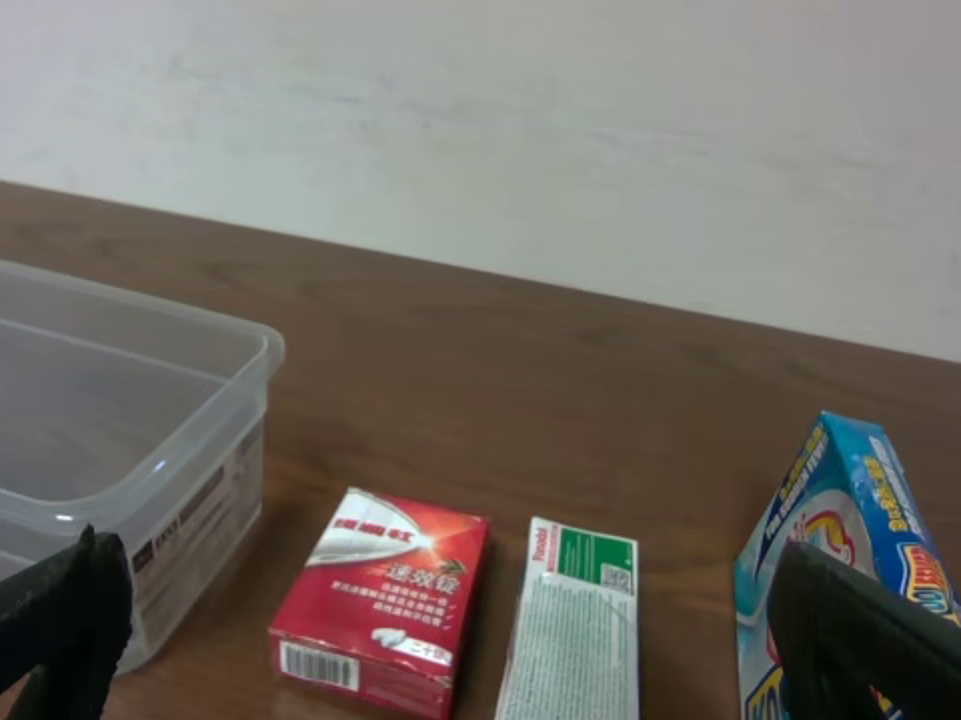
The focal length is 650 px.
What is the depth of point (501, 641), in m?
0.282
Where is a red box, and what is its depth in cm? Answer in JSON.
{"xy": [371, 617], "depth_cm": 24.6}
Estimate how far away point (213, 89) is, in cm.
59.2
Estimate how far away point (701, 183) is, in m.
0.540
